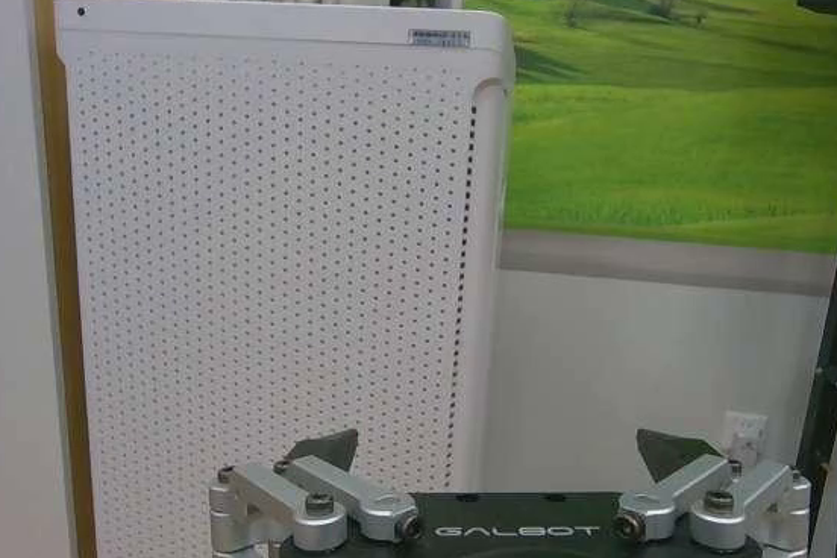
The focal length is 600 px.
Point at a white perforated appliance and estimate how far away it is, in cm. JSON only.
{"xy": [288, 166], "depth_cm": 73.0}
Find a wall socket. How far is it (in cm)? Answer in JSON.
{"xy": [743, 431], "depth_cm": 123.2}
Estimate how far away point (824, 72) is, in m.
1.086
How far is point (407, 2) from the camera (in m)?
1.158
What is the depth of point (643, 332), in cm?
123.6
